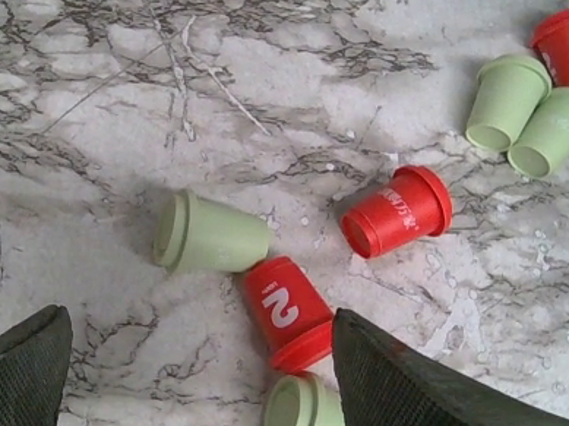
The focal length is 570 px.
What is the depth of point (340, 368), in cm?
14.3
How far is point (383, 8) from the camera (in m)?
0.330
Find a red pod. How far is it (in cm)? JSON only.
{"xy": [288, 308], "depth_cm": 22.8}
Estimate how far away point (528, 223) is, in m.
0.298
